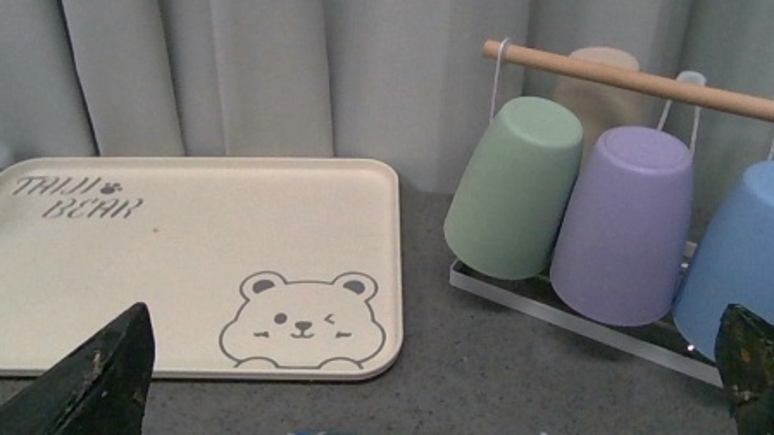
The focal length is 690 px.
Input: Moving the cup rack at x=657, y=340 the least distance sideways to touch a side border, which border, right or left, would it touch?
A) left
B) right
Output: B
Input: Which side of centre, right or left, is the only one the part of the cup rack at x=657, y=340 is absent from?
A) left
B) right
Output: A
